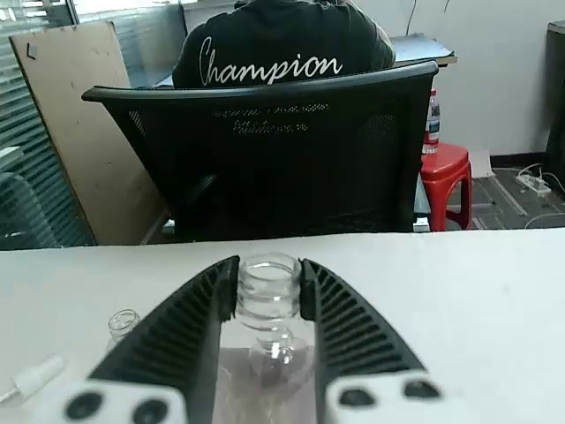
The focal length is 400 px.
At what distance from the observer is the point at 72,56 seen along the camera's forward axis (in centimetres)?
118.2

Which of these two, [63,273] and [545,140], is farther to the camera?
[545,140]

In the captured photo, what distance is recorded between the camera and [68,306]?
0.471 metres

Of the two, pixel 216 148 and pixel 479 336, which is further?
pixel 216 148

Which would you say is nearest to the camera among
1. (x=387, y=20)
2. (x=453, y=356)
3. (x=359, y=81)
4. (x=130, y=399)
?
(x=130, y=399)

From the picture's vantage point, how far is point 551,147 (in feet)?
7.340

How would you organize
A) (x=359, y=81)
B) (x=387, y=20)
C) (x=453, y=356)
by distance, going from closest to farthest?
(x=453, y=356), (x=359, y=81), (x=387, y=20)

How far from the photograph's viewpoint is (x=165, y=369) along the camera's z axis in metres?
0.083

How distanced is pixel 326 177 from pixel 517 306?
1.067ft

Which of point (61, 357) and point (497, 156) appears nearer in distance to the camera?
point (61, 357)

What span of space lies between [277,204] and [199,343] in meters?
0.569

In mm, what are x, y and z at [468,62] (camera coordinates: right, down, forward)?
(944, -797, 2122)

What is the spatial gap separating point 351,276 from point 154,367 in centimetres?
39.9

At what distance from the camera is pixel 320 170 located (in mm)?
623

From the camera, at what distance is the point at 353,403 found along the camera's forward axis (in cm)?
7.3

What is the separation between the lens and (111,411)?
69mm

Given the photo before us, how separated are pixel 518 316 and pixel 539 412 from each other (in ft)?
0.371

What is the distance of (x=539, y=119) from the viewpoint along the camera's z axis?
87.89 inches

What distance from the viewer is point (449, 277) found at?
45.5 cm

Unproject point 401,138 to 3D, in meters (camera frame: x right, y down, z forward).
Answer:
(0.168, -0.112, 0.603)

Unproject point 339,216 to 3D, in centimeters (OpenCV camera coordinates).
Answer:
(8.4, 0.8, 68.5)

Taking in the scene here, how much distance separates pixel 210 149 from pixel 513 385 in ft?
1.537

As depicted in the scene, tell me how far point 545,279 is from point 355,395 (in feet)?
1.441
